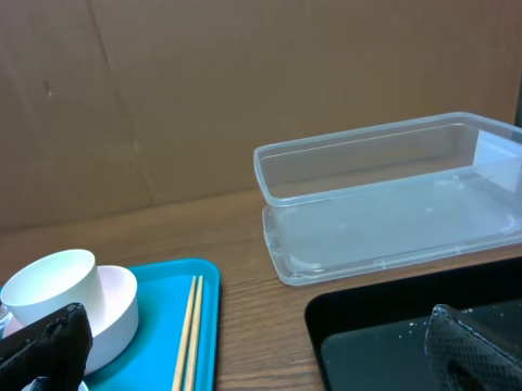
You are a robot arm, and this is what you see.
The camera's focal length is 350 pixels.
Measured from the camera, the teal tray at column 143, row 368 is 316 mm away.
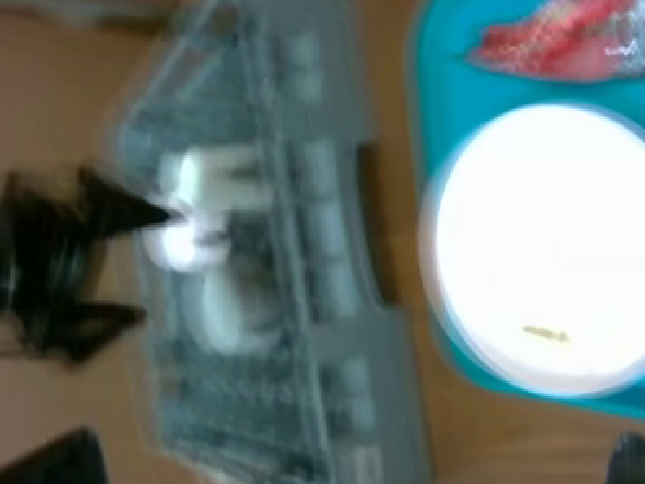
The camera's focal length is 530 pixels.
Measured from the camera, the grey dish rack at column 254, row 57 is 442 mm away.
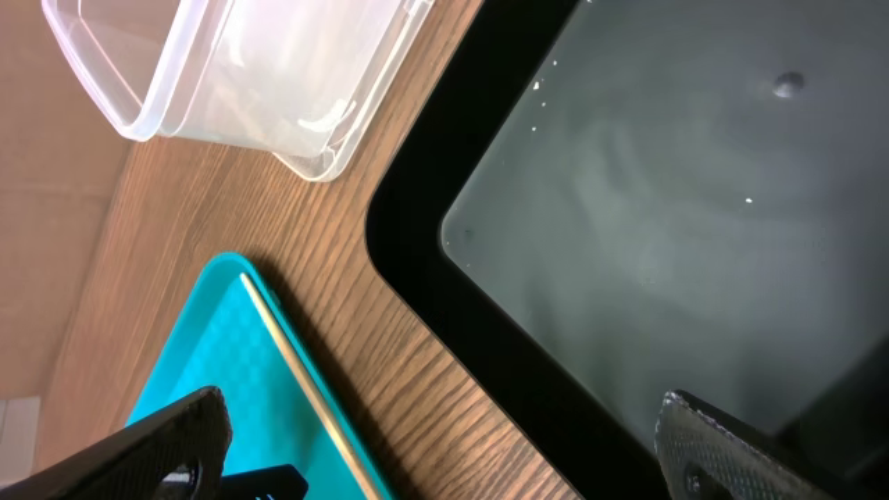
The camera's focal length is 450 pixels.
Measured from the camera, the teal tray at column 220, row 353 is 324 mm away.
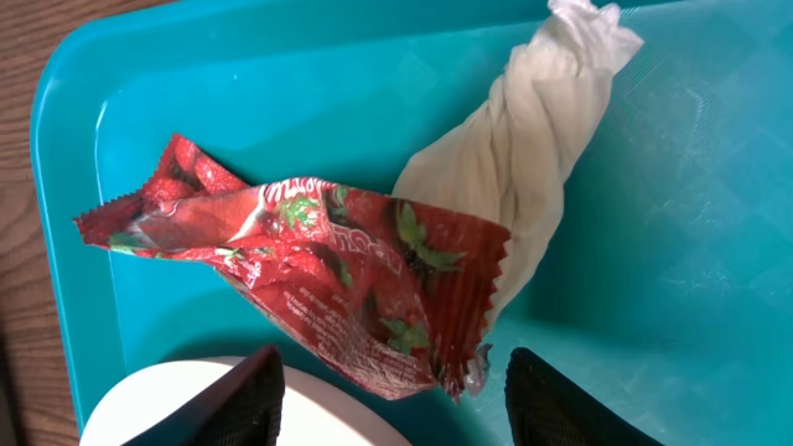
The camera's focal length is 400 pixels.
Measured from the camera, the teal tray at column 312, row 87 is 126 mm away.
